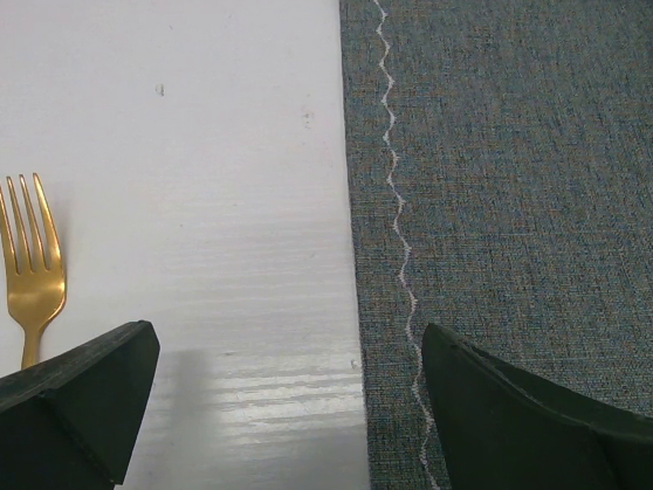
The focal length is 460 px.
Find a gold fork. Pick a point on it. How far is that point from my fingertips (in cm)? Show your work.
Where the fingertips would meet: pixel (287, 330), depth ≈ 15.0 cm
Gold fork: pixel (36, 282), depth ≈ 19.6 cm
Forward = object depth - fingertip depth = 19.6 - 15.0 = 4.6 cm
Right of the fingertips ≈ -10.9 cm
Down from the fingertips ≈ -1.5 cm
Distance = √(forward² + right² + down²) = √(4.6² + (-10.9)² + (-1.5)²) = 11.9 cm
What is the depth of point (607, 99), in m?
0.218
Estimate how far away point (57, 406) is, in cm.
9.3
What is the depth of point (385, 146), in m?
0.216
